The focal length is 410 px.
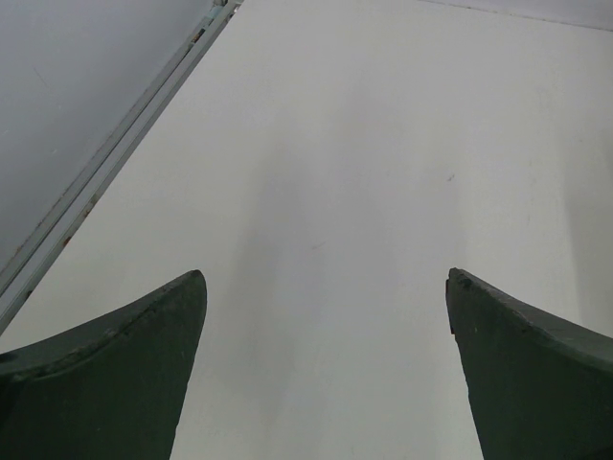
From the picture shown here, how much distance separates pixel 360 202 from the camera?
11.68 inches

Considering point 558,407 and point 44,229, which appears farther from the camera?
point 44,229

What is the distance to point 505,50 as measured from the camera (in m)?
0.40

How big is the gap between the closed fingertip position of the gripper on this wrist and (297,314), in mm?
107

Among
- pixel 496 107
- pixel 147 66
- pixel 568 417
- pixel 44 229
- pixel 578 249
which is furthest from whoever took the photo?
pixel 147 66

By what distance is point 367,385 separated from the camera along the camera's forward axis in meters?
0.23

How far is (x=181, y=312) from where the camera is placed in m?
0.12

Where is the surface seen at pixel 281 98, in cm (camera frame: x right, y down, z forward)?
(-2.2, -11.6, 36.5)

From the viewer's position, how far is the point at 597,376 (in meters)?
0.07

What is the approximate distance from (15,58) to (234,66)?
0.17 metres

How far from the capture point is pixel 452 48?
0.40m

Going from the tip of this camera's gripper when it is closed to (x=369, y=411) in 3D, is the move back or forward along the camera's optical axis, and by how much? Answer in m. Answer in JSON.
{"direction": "forward", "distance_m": 0.068}

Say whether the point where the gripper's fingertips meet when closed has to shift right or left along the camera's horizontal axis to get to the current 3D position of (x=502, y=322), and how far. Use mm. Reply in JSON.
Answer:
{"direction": "right", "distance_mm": 43}

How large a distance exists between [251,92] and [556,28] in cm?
33.1

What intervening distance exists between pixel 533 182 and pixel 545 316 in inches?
9.56

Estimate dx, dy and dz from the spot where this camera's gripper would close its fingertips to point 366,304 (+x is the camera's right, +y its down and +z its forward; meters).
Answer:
(0.030, 0.027, 0.103)

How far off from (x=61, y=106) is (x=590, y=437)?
38.4cm

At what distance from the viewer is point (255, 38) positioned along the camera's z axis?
16.47 inches

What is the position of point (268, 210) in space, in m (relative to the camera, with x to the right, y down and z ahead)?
(-0.027, -0.014, 0.296)

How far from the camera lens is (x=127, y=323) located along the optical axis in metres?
0.10

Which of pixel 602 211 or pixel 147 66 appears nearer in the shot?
pixel 602 211

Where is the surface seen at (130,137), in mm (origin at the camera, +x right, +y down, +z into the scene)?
(-151, -79, 361)

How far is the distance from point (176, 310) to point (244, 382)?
12.5 cm

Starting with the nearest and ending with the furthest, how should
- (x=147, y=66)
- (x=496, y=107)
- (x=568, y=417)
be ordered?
(x=568, y=417), (x=496, y=107), (x=147, y=66)

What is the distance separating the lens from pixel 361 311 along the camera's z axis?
0.25 m

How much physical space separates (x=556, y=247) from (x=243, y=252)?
0.21m

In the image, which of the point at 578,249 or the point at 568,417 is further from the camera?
the point at 578,249
